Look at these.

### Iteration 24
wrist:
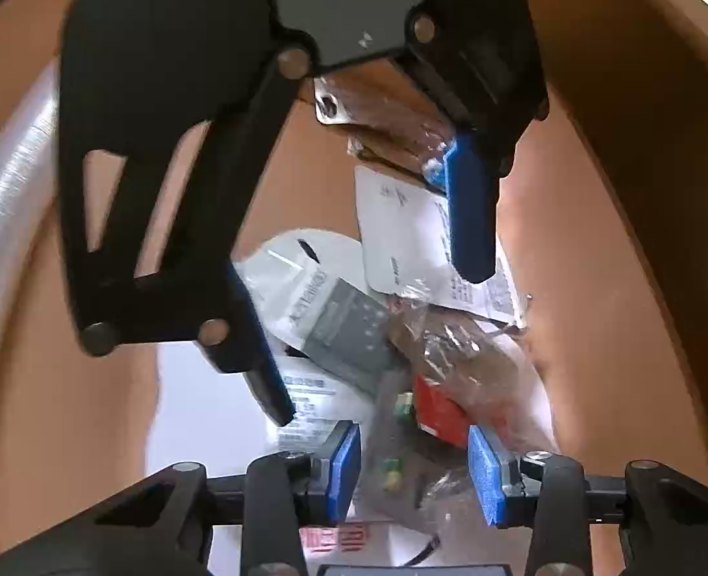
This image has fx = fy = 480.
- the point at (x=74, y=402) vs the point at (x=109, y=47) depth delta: 7 centimetres
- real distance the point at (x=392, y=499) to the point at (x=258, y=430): 6 centimetres

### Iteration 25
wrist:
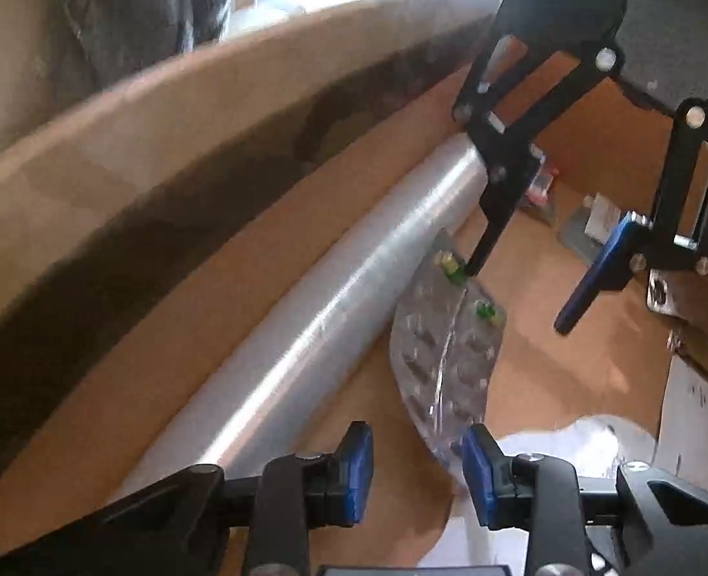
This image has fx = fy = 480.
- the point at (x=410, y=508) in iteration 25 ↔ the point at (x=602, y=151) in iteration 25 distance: 27 centimetres
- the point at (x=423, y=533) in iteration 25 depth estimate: 18 centimetres
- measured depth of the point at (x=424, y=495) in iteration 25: 19 centimetres
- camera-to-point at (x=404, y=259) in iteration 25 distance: 21 centimetres
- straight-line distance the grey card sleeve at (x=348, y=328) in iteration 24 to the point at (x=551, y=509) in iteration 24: 15 centimetres
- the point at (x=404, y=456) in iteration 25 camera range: 20 centimetres
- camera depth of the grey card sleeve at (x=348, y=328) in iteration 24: 21 centimetres
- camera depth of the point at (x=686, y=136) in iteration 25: 15 centimetres
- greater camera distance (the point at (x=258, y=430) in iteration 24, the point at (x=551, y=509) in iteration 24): the point at (x=258, y=430) in iteration 24
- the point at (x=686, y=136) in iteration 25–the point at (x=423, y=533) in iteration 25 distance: 19 centimetres
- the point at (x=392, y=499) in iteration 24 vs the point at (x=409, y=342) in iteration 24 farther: the point at (x=409, y=342) in iteration 24
